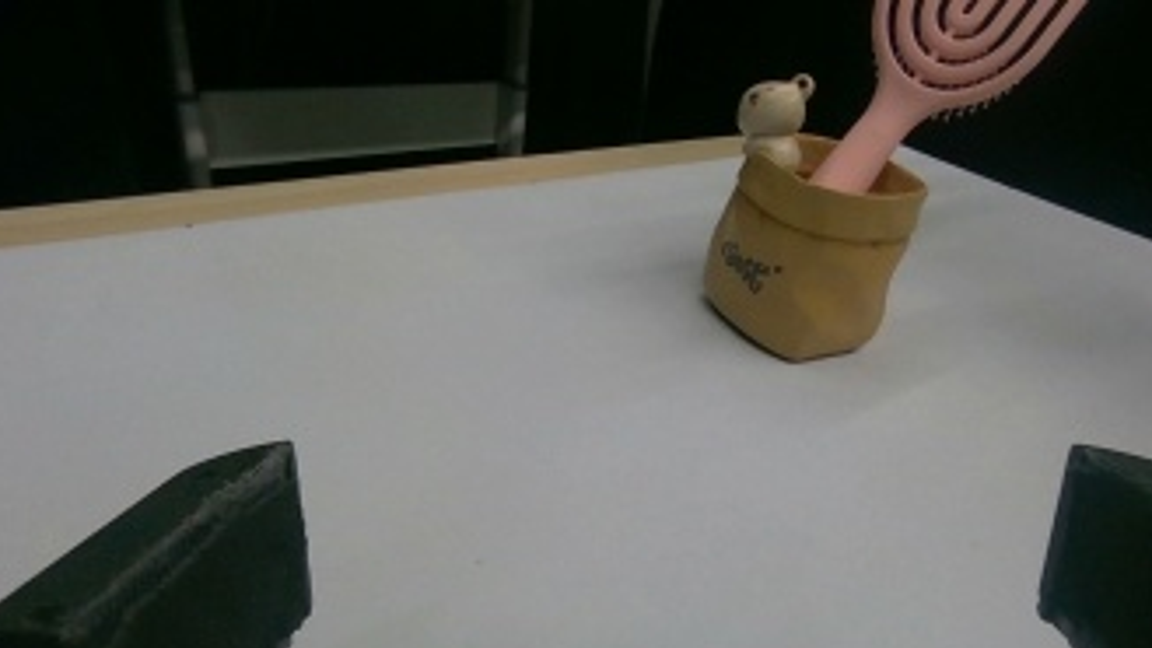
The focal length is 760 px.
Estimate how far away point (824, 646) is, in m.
0.212
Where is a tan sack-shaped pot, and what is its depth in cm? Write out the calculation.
Location: (810, 243)
Endpoints: (723, 218), (888, 279)
Apparent size = √((888 - 723)² + (279 - 218)²) = 176 px
Actual size ≈ 7.5 cm
Depth = focal length · actual size / apparent size = 760 · 7.5 / 176 = 32.4 cm
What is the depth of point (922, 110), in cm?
31.1
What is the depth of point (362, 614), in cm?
19.8
